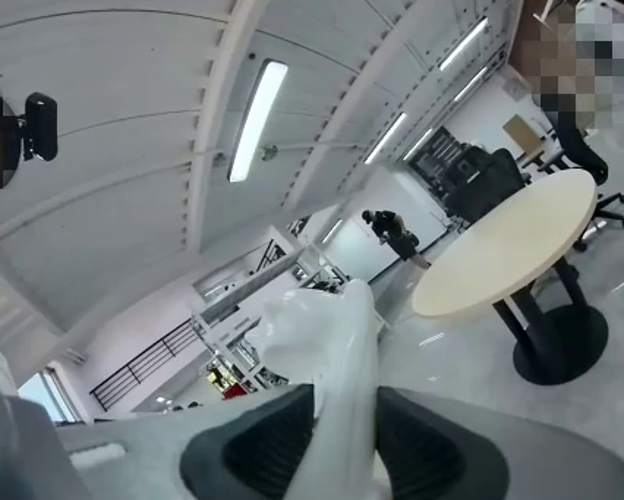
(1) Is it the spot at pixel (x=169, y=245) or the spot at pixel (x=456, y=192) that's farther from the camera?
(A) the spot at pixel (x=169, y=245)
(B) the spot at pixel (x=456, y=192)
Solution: A
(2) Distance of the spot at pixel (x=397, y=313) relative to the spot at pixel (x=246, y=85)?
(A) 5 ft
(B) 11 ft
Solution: B
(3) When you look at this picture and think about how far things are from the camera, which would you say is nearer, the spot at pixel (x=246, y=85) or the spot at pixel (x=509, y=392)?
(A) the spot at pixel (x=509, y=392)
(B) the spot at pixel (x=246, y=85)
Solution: A
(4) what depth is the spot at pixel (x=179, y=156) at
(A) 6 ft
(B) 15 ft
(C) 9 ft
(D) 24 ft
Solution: A
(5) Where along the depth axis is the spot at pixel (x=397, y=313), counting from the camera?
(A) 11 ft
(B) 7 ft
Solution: A
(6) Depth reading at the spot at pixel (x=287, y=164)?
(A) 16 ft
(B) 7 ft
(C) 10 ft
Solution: C
